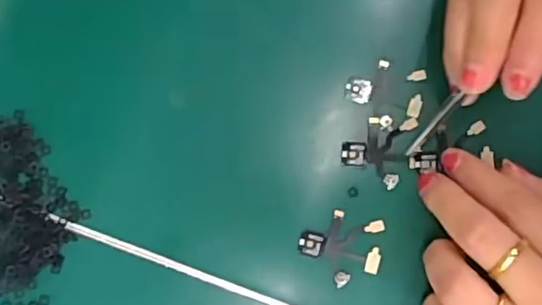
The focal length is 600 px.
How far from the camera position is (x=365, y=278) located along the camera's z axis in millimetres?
261

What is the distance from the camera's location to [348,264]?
26.1 cm

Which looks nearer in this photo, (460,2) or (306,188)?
(460,2)

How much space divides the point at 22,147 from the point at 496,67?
0.677 feet

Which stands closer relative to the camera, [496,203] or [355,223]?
[496,203]

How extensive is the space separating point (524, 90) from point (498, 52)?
0.02 m

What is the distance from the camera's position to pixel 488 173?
0.814 ft

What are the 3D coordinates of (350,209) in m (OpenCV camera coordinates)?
(0.035, 0.025, 0.266)

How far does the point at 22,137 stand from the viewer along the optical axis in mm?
275

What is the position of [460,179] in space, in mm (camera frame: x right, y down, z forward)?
(80, 11, 252)

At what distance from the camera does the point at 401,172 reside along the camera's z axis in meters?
0.27

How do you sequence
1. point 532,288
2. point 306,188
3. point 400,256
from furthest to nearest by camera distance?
1. point 306,188
2. point 400,256
3. point 532,288

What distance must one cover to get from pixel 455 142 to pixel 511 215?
4.8 cm

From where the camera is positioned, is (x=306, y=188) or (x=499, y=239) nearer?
(x=499, y=239)

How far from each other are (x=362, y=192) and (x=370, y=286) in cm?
4.0

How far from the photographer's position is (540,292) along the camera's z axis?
216mm

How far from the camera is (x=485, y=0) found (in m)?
0.22

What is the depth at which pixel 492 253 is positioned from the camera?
8.68 inches

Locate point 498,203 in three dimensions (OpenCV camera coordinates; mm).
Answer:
(90, 20, 237)

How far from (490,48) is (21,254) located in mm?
212

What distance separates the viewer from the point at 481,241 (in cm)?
22.1

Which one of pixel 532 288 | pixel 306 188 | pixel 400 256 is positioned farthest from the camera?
pixel 306 188

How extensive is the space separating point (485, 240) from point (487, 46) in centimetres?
7.3
